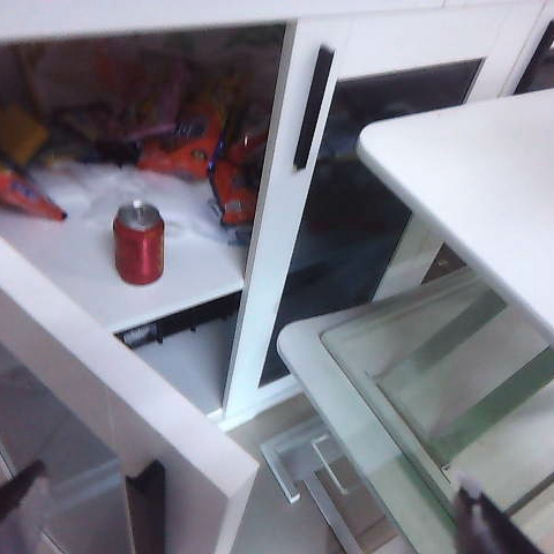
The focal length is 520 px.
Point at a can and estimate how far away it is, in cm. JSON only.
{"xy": [139, 242], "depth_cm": 68.7}
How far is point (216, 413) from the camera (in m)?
1.088
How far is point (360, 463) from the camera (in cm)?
74.8
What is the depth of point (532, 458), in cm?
79.4
